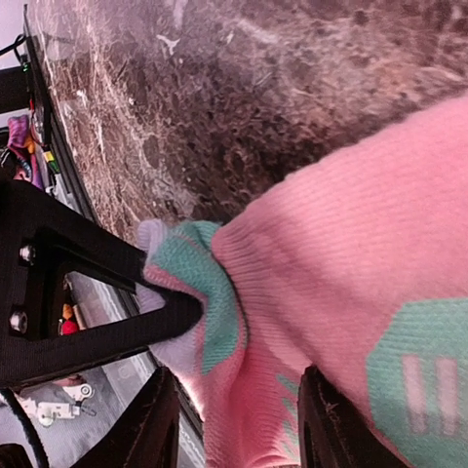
what's the side-to-side gap from the fingers to the sock at [393, 244] Answer: My estimate is 3.0 cm to the right.
Please report the up or down distance, in the wrist camera image, between the gripper's pointing line and the sock at [393, 244]. Answer: I'd say 5.9 cm up.
How far is the sock at [393, 244] from where the picture was taken? Answer: 6.0 cm or so.
